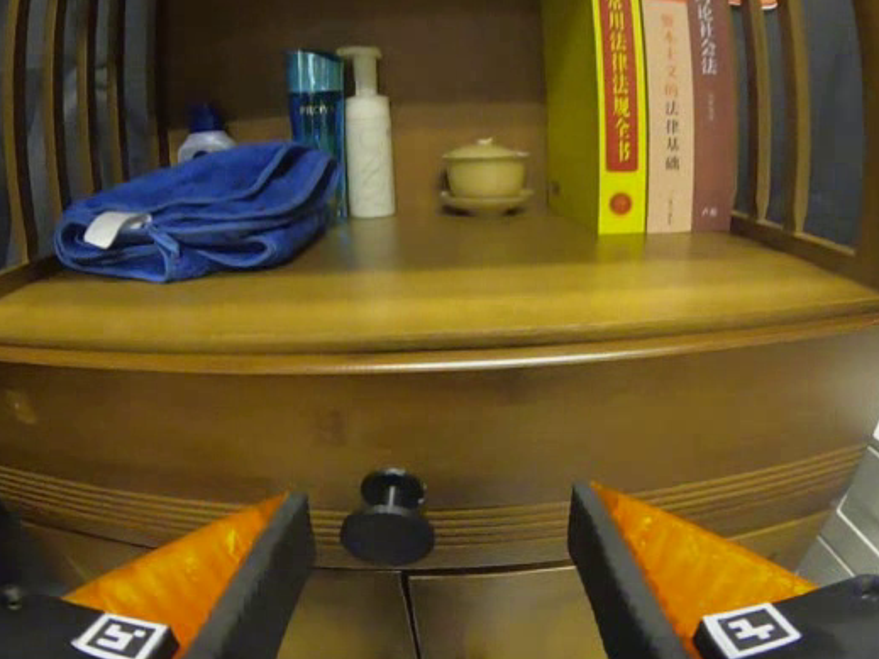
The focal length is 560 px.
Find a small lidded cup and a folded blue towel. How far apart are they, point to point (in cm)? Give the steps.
Small lidded cup: pixel (488, 168), depth ≈ 47.8 cm
Folded blue towel: pixel (199, 217), depth ≈ 32.0 cm
Offset in the image plane ≈ 20.3 cm
Depth offset = 47.8 - 32.0 = 15.8 cm
Distance = √(offset in the image plane² + depth offset²) = √(20.3² + 15.8²) = 25.7 cm
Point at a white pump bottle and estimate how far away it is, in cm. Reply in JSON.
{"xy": [364, 131], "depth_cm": 50.0}
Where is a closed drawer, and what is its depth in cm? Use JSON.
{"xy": [429, 434], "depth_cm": 23.1}
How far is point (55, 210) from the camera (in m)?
0.356
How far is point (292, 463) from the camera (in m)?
0.233
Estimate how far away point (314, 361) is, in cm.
22.1
